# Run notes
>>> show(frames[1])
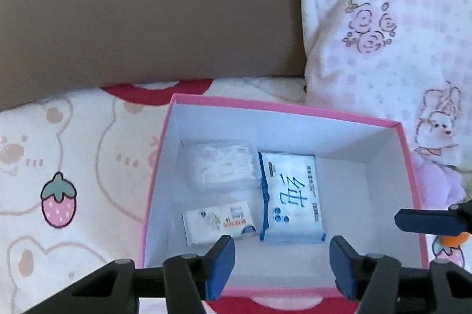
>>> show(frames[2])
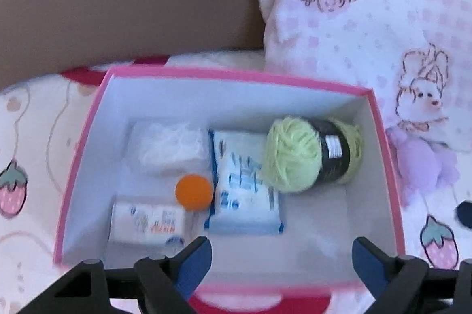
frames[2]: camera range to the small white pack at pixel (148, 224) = 29 centimeters
